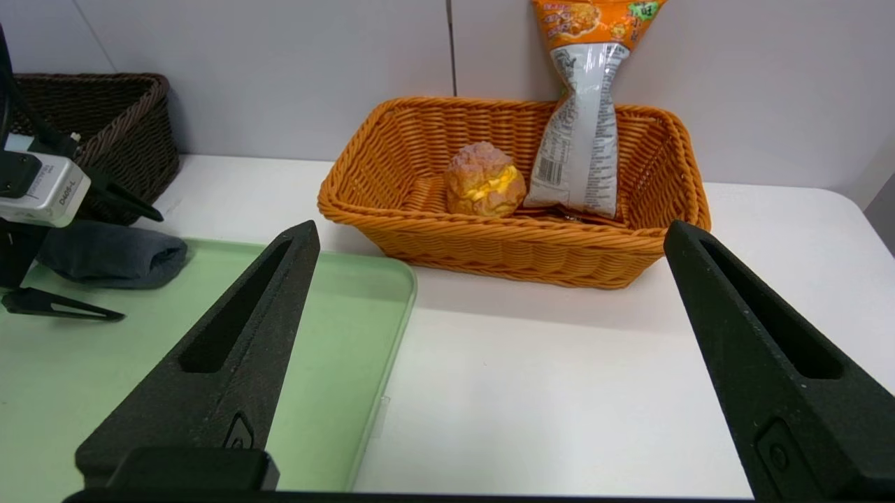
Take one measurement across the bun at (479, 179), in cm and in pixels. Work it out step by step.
True size ≈ 7.5 cm
Endpoints: (444, 179), (524, 179)
Size in the image = 524 − 444 = 80 px
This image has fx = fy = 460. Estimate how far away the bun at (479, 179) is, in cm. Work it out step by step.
Depth = focal length × true size ÷ size in the image = 460 × 7.5 ÷ 80 = 43.1 cm
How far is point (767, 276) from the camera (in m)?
0.39
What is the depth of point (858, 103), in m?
0.40
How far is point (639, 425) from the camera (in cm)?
30.4
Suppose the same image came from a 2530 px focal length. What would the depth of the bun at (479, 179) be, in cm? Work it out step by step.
Depth = focal length × true size ÷ size in the image = 2530 × 7.5 ÷ 80 = 237.2 cm
